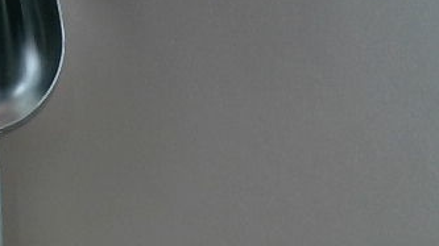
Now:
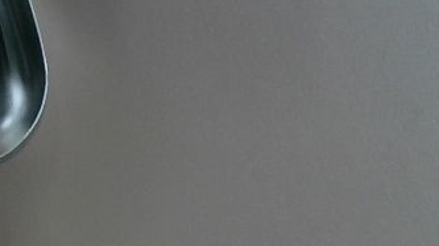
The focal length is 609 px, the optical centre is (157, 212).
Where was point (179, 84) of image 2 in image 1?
[197, 60]
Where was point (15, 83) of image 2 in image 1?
[30, 50]
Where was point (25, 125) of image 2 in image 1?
[39, 93]
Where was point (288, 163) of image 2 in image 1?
[303, 147]
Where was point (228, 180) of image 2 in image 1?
[241, 161]
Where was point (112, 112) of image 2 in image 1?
[127, 85]
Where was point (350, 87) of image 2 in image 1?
[370, 72]
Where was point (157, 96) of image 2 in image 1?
[173, 72]
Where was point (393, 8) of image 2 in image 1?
out of view
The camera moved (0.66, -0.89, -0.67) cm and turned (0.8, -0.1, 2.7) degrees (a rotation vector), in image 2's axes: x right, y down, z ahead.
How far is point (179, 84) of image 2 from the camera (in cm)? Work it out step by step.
Match in image 1: (197, 60)
Lens distortion: small
Corrected for the turn = (197, 60) rotated by (-0.8, 0.1, -2.7) degrees = (191, 67)
Disparity in y = 67 - 84 = -17 px
Pixels from centre = 67 - 212 = -145 px
Depth = (focal length × move down - pixels from centre × move ahead) / disparity = (609 × (-0.89) - (-145) × (-0.67)) / (-17) = (-542.01 - 97.15) / (-17) = -639.16 / (-17) = 37.6 cm
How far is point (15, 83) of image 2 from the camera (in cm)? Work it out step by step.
Match in image 1: (30, 50)
Lens distortion: small
Corrected for the turn = (30, 50) rotated by (-0.8, 0.1, -2.7) degrees = (24, 65)
Disparity in y = 65 - 83 = -18 px
Pixels from centre = 65 - 212 = -147 px
Depth = (focal length × move down - pixels from centre × move ahead) / disparity = (609 × (-0.89) - (-147) × (-0.67)) / (-18) = (-542.01 - 98.49) / (-18) = -640.5 / (-18) = 35.6 cm
